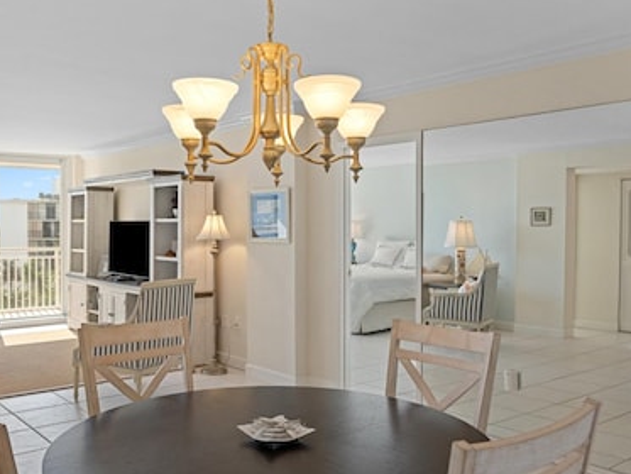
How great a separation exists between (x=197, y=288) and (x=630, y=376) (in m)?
3.68

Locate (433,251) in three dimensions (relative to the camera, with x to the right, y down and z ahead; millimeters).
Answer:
(796, 99, 4520)

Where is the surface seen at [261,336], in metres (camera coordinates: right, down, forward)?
(-0.47, 0.85, 5.54)

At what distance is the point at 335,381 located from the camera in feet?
16.7

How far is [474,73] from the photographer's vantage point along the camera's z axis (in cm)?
415

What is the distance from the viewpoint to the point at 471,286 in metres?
4.39

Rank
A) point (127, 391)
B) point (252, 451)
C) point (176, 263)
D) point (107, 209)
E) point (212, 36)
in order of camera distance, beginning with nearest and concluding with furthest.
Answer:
point (252, 451)
point (127, 391)
point (212, 36)
point (176, 263)
point (107, 209)

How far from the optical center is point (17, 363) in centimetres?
597

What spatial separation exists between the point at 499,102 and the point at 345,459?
294cm

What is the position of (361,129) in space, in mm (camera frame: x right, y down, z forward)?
(161, -388, 2382)

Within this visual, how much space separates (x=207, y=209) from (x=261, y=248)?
3.02ft

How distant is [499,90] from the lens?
4.09 m

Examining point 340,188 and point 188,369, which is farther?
point 340,188

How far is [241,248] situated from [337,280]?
1.28 m

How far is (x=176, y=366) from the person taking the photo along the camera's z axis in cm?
290

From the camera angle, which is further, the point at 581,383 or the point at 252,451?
the point at 581,383

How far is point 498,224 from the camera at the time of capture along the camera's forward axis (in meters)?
4.26

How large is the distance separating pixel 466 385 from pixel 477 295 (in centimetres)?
200

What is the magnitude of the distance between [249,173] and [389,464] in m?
4.28

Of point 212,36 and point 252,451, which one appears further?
point 212,36

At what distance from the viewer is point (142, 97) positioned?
16.2 feet

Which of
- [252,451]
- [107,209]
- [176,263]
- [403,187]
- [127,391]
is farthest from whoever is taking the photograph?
[107,209]

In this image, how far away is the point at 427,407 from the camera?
7.54 feet
